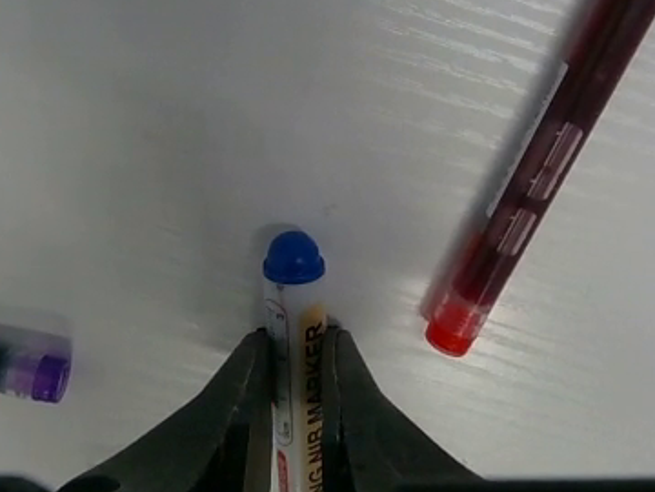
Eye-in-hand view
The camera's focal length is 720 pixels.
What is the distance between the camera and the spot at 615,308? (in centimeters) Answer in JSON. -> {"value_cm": 14.7}
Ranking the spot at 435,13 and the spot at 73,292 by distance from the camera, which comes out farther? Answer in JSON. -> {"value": "spot at 73,292"}
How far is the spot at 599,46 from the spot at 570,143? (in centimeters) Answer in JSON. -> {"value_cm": 1.7}
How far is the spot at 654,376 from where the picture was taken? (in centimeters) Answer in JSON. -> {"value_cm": 15.4}
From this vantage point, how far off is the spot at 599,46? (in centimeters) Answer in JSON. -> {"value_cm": 11.9}
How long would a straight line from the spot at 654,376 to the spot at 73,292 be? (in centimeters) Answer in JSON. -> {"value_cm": 12.3}
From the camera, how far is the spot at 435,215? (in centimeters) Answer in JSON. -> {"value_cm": 13.7}
